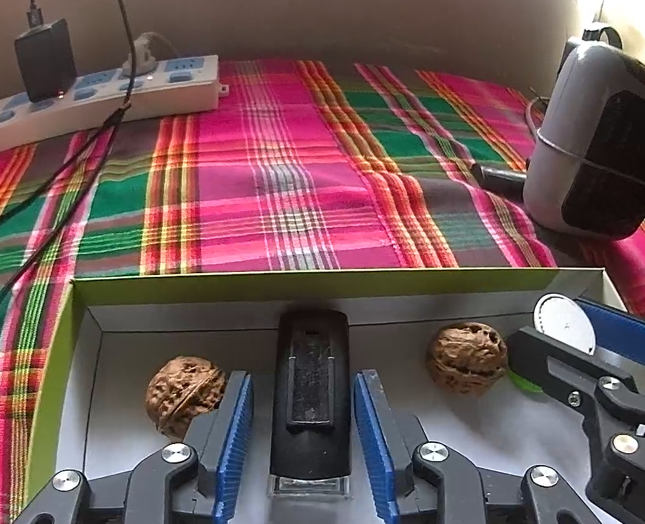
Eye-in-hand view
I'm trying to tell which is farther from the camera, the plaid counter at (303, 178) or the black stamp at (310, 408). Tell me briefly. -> The plaid counter, I'd say.
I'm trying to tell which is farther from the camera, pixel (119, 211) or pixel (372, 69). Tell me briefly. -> Pixel (372, 69), I'd say.
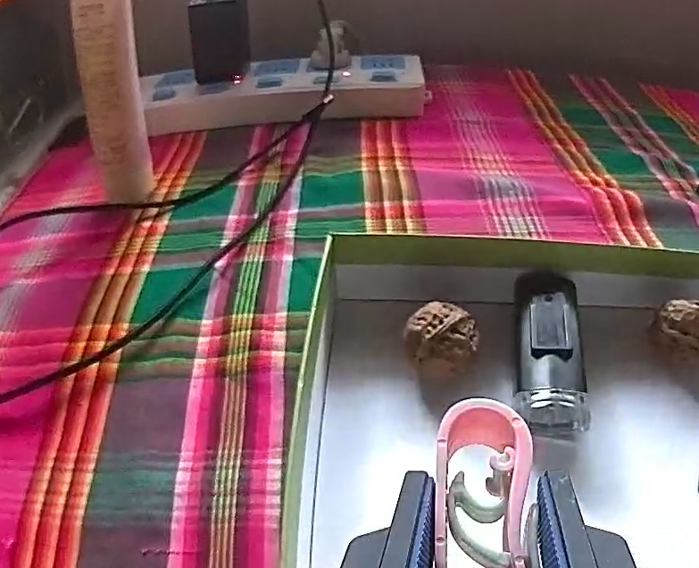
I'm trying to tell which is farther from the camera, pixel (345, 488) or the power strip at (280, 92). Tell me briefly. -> The power strip at (280, 92), I'd say.
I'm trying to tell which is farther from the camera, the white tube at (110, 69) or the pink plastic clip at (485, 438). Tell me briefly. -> The white tube, I'd say.
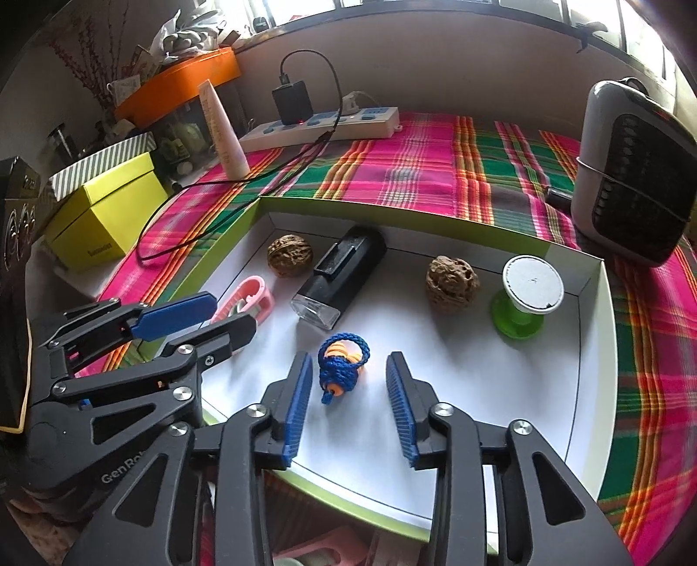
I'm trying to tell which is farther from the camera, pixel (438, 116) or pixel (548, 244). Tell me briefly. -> Pixel (438, 116), I'd say.
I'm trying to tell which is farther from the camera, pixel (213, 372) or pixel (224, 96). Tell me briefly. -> Pixel (224, 96), I'd say.
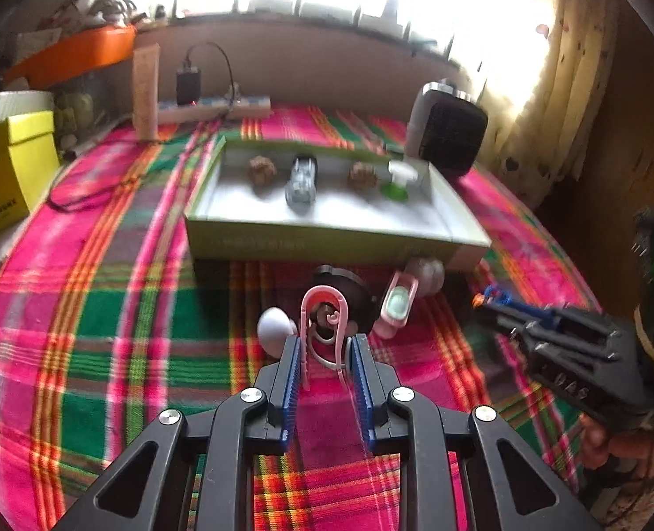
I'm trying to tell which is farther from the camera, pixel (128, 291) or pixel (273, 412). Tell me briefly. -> Pixel (128, 291), I'd say.
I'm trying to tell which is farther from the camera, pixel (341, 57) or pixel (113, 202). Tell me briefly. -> Pixel (341, 57), I'd say.
